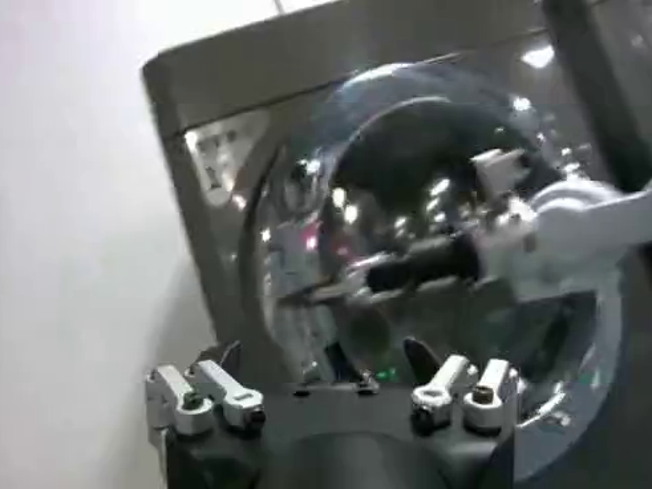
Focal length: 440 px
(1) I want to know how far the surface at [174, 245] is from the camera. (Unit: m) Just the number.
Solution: 1.439
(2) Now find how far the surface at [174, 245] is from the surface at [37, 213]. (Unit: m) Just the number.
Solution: 0.472
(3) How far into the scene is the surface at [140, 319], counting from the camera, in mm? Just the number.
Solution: 1387
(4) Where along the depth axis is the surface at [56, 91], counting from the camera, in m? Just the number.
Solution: 1.493
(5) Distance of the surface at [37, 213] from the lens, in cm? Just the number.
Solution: 141.9
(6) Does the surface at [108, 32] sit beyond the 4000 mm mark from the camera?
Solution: no
